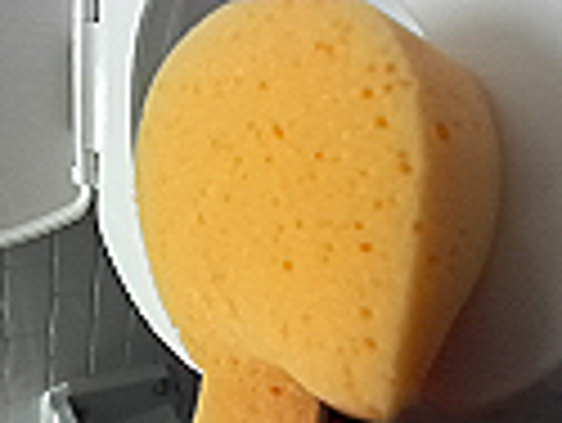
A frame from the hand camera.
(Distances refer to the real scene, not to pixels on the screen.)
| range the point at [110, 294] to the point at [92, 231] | 16 centimetres. |
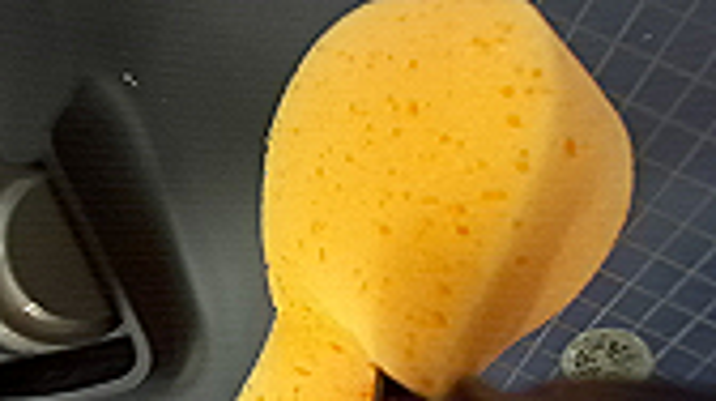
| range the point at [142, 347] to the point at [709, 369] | 75 centimetres. |
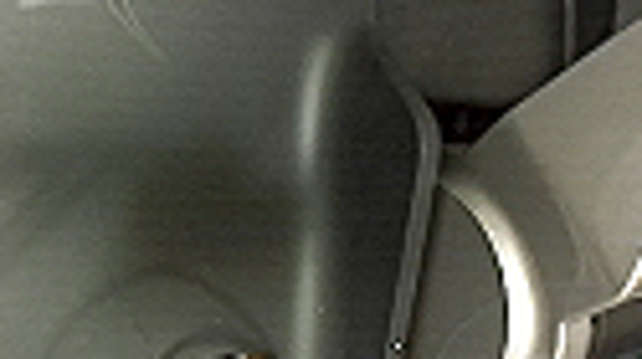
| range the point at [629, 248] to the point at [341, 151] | 11 centimetres. |
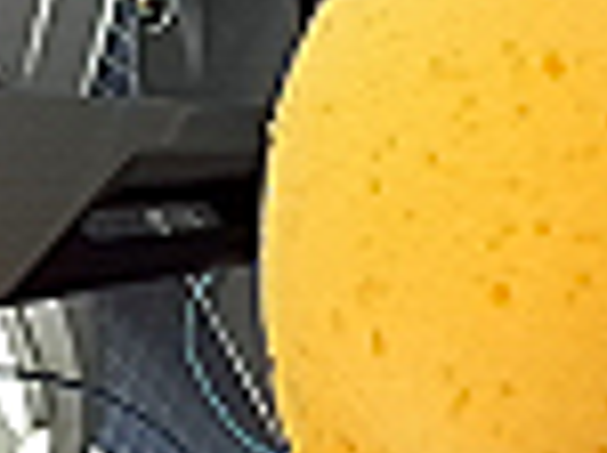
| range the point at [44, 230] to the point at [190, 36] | 50 centimetres. |
